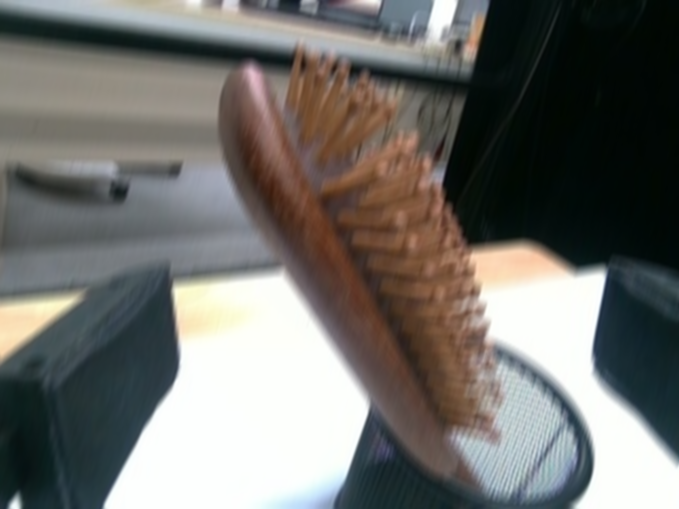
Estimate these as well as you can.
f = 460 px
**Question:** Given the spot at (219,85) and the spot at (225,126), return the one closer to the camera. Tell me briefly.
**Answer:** The spot at (225,126), it seems.

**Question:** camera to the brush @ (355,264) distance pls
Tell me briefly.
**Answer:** Roughly 8.3 cm.

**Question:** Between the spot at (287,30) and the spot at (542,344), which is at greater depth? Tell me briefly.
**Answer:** The spot at (287,30), by depth.

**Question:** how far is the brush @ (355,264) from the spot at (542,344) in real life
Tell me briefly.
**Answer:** Around 36.8 cm, point to point.

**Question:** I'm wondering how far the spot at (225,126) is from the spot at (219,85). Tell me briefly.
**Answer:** Close to 126.9 cm.

